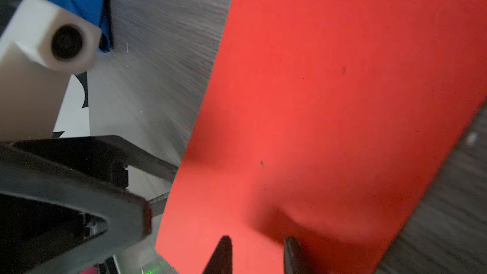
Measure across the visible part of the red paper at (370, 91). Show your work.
Actual span ≈ 9.4 cm
Opposite edges: (231, 6), (454, 143)
Apparent span = √((454 − 231)² + (143 − 6)²) = 262 px
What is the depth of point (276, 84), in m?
0.090
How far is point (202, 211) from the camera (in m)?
0.132
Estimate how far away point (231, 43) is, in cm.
10.6
